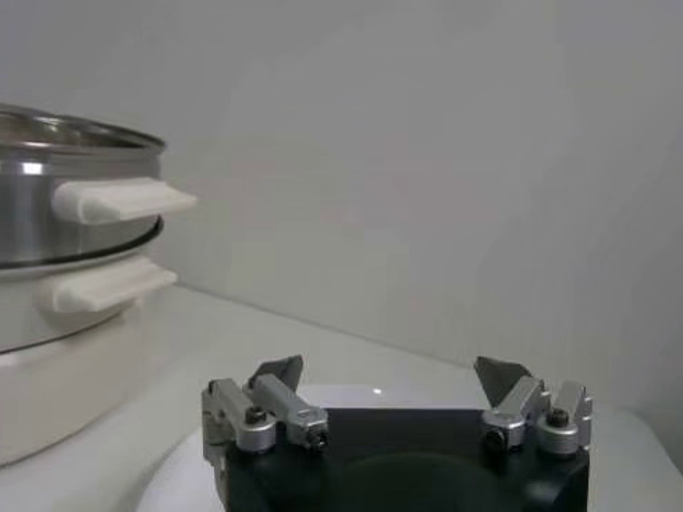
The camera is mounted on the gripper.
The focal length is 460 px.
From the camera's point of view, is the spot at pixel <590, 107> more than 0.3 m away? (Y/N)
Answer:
Y.
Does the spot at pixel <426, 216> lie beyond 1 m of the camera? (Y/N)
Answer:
N.
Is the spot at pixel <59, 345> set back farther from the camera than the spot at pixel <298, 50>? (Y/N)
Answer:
N.
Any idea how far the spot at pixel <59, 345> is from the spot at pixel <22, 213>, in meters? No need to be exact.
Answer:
0.10 m.
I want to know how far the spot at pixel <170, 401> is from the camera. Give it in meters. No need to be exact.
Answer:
0.42 m.
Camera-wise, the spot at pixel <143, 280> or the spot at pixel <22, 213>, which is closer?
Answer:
The spot at pixel <22, 213>.
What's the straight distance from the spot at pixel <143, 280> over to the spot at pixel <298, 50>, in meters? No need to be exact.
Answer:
0.37 m.
